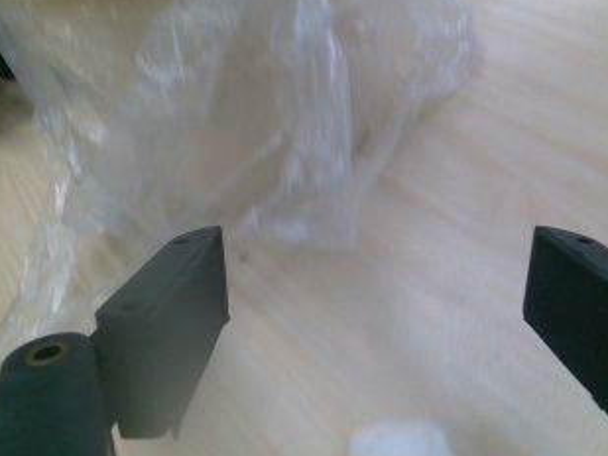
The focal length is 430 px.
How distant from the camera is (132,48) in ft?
0.419

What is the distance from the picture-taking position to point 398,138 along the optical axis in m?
0.224

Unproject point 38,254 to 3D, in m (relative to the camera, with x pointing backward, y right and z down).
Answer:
(-0.251, -0.148, 0.015)

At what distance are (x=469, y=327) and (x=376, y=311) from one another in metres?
0.038

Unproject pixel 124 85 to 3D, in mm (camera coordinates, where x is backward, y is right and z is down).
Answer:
(-133, -54, -43)

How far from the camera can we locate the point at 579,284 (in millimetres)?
77

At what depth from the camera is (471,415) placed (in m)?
0.149

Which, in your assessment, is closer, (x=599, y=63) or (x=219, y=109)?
(x=219, y=109)

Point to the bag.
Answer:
(246,116)

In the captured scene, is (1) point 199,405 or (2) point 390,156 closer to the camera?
(1) point 199,405

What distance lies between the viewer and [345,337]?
17.7cm

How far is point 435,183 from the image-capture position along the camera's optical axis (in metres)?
0.203

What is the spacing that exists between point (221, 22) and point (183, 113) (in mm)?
30

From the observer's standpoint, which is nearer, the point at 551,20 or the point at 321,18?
the point at 321,18

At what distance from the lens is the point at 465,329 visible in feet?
0.541

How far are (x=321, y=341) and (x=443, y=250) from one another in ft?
0.216

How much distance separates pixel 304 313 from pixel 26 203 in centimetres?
20.1

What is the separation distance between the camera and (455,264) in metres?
0.180
